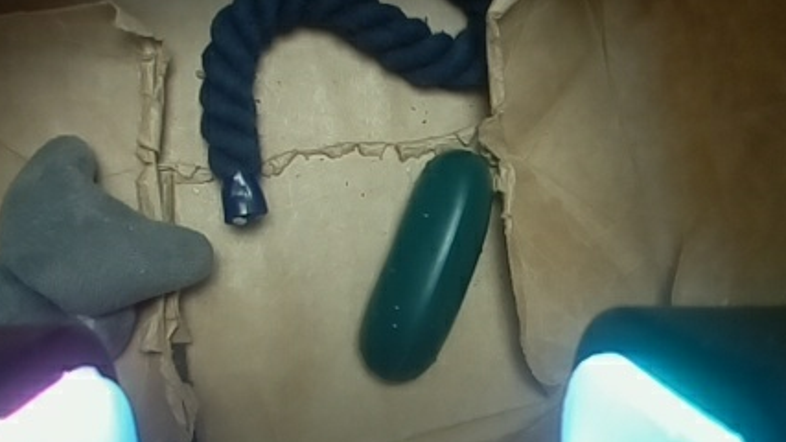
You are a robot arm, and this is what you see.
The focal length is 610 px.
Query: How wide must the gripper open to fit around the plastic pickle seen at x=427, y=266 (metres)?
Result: Just about 0.025 metres.
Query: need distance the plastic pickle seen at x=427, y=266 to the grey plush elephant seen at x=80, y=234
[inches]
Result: 3.7 inches or so.
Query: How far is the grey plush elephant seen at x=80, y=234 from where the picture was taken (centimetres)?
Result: It's about 15.0 centimetres away.
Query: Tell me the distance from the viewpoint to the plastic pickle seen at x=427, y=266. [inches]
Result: Roughly 6.9 inches.
